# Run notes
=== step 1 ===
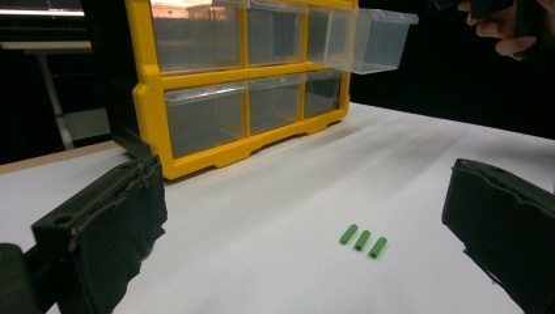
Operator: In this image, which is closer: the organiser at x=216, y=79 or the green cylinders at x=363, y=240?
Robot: the green cylinders
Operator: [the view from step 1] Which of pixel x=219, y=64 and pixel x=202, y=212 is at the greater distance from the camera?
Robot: pixel x=219, y=64
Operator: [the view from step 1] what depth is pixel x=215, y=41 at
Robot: 0.330 m
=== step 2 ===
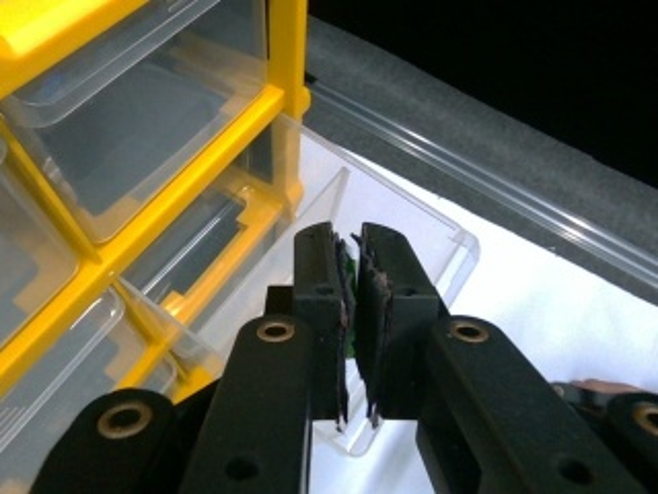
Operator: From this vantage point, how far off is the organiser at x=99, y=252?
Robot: 0.168 m
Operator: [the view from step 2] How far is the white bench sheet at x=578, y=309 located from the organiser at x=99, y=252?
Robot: 0.403 m
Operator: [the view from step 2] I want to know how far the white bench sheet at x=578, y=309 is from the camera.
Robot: 0.415 m
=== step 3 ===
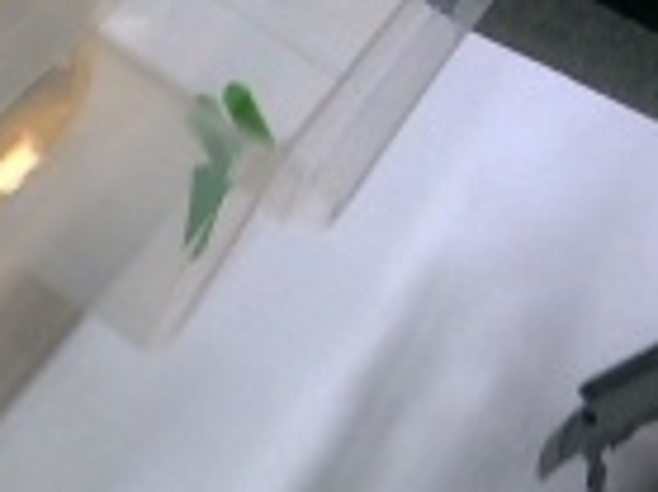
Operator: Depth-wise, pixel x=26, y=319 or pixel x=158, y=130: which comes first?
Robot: pixel x=158, y=130
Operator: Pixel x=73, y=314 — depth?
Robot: 0.346 m
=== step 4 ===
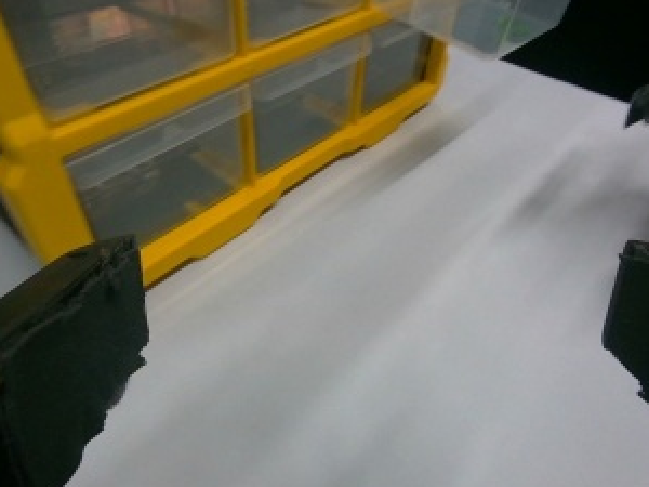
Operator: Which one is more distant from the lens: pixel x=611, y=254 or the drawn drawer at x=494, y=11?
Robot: pixel x=611, y=254
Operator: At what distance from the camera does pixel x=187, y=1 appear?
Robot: 0.233 m
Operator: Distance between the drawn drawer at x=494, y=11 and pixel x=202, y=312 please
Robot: 0.259 m
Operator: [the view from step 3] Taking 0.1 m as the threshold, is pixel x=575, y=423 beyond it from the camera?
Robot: yes
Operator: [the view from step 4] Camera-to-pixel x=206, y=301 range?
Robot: 0.296 m
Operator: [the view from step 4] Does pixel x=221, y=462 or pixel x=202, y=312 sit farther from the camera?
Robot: pixel x=202, y=312
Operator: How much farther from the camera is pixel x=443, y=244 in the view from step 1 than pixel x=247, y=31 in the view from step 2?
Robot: 0.054 m
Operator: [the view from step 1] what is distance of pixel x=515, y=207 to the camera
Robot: 0.067 m
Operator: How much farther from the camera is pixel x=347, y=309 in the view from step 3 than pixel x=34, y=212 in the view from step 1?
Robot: 0.110 m
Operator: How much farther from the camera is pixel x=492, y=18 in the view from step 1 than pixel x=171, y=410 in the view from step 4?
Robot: 0.127 m
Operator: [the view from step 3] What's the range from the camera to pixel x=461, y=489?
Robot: 0.357 m
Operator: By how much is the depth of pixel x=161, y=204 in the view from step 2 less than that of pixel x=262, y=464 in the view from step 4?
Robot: 0.044 m
